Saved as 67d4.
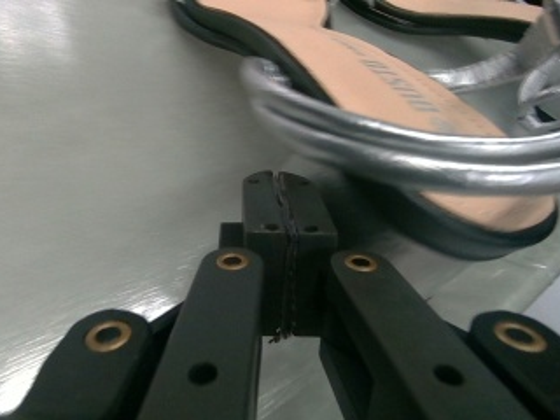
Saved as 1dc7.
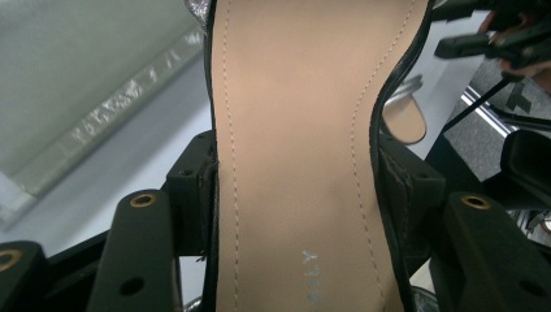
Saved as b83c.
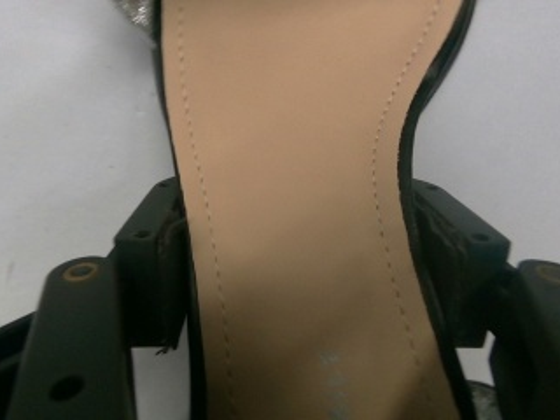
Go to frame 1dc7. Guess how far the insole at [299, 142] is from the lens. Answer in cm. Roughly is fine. 8 cm
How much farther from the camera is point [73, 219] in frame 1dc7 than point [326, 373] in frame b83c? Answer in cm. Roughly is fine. 17 cm
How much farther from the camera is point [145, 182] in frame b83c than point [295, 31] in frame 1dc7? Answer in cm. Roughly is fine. 2 cm
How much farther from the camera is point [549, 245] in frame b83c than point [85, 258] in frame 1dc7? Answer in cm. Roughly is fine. 5 cm
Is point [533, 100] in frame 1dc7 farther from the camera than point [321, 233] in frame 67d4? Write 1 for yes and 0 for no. 1
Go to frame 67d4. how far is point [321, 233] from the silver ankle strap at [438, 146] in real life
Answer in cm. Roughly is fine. 4 cm
